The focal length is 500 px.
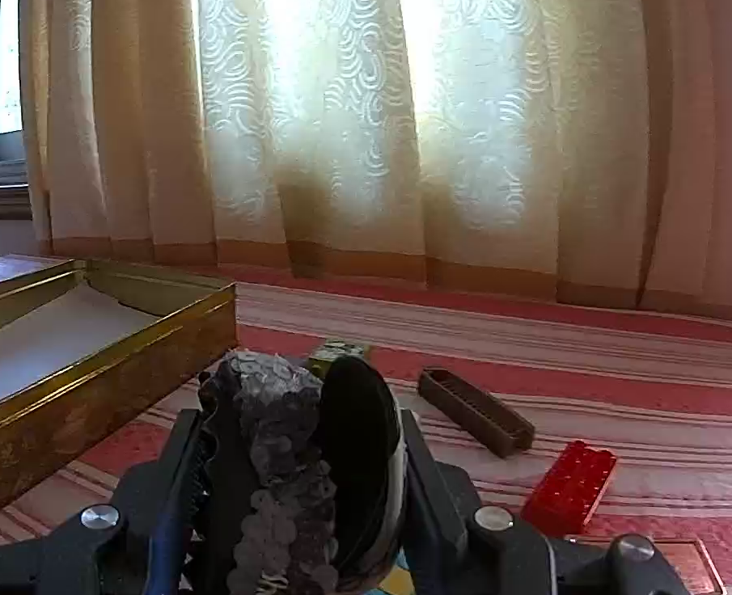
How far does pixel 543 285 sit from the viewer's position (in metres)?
0.538

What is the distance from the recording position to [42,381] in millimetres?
200

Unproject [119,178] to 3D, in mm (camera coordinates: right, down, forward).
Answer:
(-316, -157, 574)

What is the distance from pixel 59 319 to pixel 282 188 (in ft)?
0.974

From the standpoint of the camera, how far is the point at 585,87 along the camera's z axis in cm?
46.9

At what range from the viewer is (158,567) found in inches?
2.53

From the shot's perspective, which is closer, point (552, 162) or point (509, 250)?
point (552, 162)

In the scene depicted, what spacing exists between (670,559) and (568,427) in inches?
4.89

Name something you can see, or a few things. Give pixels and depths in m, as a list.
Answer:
- black sequinned hair clip (287, 490): 0.088 m
- brown comb (477, 413): 0.283 m

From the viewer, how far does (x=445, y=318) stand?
47.4 centimetres

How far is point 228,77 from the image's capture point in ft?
1.630

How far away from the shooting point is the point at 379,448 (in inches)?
3.47

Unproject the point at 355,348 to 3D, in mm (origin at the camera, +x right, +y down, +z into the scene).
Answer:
(-7, 33, 321)

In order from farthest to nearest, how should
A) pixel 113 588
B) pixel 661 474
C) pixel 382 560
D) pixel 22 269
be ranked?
pixel 22 269 > pixel 661 474 > pixel 382 560 > pixel 113 588

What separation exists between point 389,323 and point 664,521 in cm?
30.0

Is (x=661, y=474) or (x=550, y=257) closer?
(x=661, y=474)

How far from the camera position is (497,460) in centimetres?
26.1

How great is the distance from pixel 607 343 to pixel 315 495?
16.43 inches
